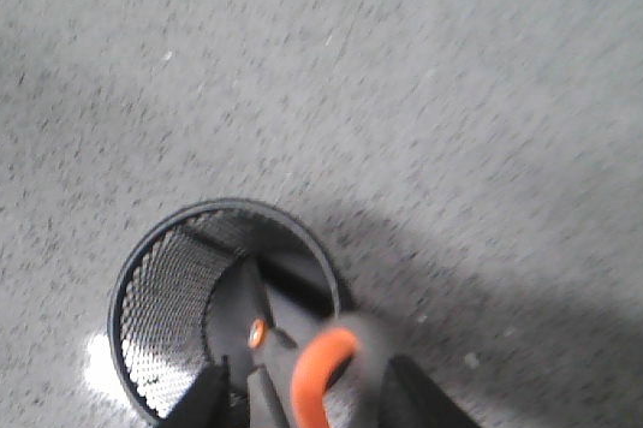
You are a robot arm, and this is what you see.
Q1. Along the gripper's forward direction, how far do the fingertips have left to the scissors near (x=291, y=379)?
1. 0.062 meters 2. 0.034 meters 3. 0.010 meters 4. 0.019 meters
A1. 2.

